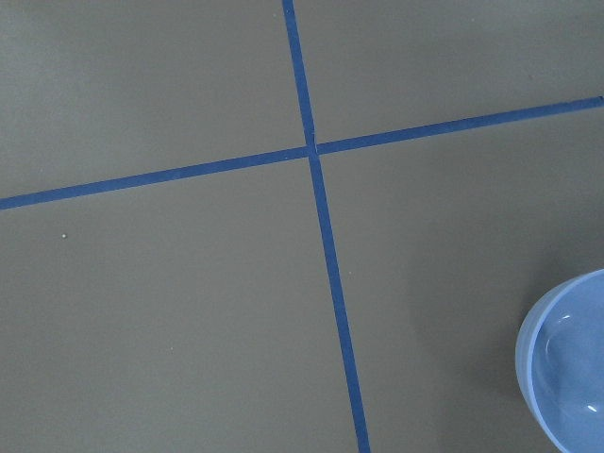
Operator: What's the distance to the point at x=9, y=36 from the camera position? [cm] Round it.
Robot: 40 cm
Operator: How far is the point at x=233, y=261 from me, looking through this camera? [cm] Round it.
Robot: 39 cm
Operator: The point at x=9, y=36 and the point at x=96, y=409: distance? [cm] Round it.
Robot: 35 cm
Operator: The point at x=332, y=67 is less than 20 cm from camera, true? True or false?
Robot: False
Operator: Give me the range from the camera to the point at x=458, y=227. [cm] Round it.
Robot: 39 cm
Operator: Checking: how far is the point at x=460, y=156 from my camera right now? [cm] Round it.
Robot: 39 cm
